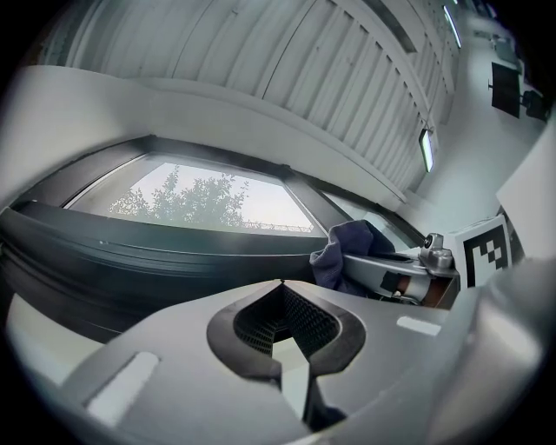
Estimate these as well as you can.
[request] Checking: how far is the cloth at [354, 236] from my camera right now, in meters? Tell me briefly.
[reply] From the viewpoint of this photo, the cloth at [354, 236] is 0.149 meters away.
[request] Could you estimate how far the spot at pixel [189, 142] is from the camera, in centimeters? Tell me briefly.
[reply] From the lens, the spot at pixel [189, 142] is about 64.8 centimeters away.
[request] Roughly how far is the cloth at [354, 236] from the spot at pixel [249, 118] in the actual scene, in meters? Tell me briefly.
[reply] As the crow flies, the cloth at [354, 236] to the spot at pixel [249, 118] is 0.886 meters.
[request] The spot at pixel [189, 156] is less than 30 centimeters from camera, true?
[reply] No.
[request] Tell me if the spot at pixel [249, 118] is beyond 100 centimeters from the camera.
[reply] No.
